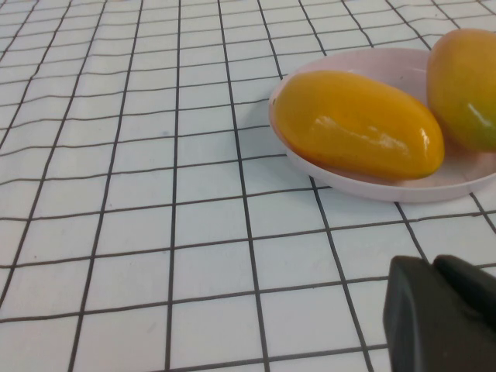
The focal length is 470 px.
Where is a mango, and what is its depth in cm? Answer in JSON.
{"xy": [343, 120], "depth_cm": 29.1}
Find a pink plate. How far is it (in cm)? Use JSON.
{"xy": [466, 172], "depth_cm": 31.2}
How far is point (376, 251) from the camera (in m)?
0.272
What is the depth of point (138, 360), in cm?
23.3
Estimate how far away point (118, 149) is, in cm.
36.7
